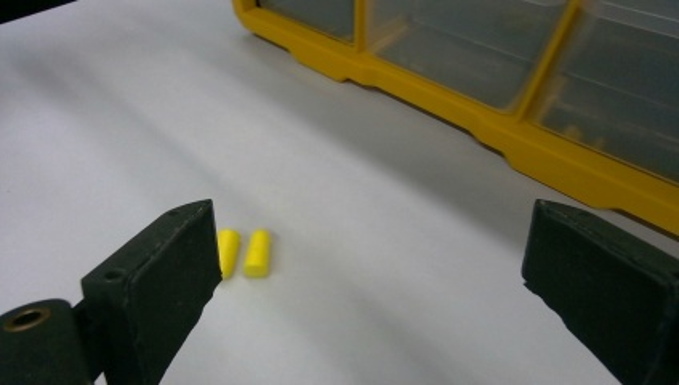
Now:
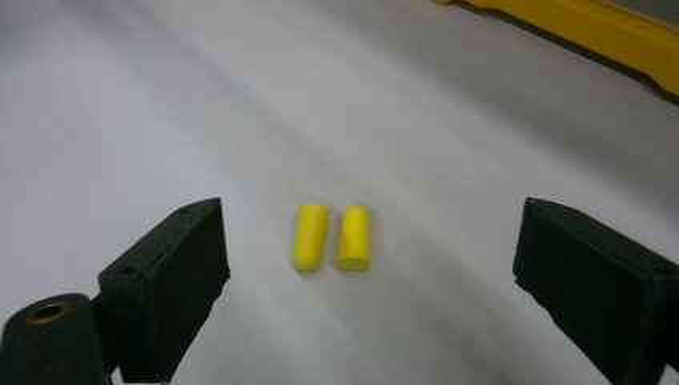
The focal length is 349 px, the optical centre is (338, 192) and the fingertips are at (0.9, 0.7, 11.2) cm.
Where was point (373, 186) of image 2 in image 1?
[277, 216]
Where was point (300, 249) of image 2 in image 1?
[221, 263]
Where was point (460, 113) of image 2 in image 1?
[347, 161]
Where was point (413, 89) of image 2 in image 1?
[313, 144]
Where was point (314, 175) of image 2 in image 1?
[232, 210]
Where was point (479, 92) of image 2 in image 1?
[362, 146]
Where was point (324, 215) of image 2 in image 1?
[235, 238]
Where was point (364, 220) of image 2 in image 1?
[266, 239]
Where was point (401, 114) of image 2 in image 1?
[302, 163]
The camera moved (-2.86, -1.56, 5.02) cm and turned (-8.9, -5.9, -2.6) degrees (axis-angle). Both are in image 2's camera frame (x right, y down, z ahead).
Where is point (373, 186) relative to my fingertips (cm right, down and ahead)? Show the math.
Match in image 1: (277, 216)
Lens distortion: small
With the camera's turn undone = (277, 216) rotated by (8.9, 5.9, 2.6) degrees = (314, 160)
Shift in x = 314 − 373 = -59 px
Pixels from centre = 314 − 338 = -24 px
Depth = (focal length × move right − pixels from centre × move ahead) / shift = (349 × (-2.86) − (-24) × 5.02) / (-59) = (-998.14 − (-120.48)) / (-59) = -877.66 / (-59) = 14.9 cm
Right of the camera = (x − centre x) × depth / focal length = (373 − 338) × 14.9 / 349 = 1.5 cm
Down from the camera = (y − centre y) × depth / focal length = (186 − 192) × 14.9 / 349 = -0.3 cm
From the fingertips = (right, down, depth) − fingertips = (1.5, -0.3, 14.9) − (0.9, 0.7, 11.2) = (0.6, -1.0, 3.7) cm
Between the fingers? no
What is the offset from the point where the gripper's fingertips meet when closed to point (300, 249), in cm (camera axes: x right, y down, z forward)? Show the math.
Match in image 1: (221, 263)
Lens distortion: small
With the camera's turn undone = (221, 263) rotated by (8.9, 5.9, 2.6) degrees = (260, 202)
Shift in y = 202 − 249 = -47 px
Pixels from centre = 202 − 192 = 10 px
Depth = (focal length × move down − pixels from centre × move ahead) / shift = (349 × (-1.56) − 10 × 5.02) / (-47) = (-544.44 − 50.2) / (-47) = -594.64 / (-47) = 12.7 cm
Right of the camera = (x − centre x) × depth / focal length = (300 − 338) × 12.7 / 349 = -1.4 cm
Down from the camera = (y − centre y) × depth / focal length = (249 − 192) × 12.7 / 349 = 2.1 cm
From the fingertips = (right, down, depth) − fingertips = (-1.4, 2.1, 12.7) − (0.9, 0.7, 11.2) = (-2.3, 1.4, 1.5) cm
Between the fingers? maybe
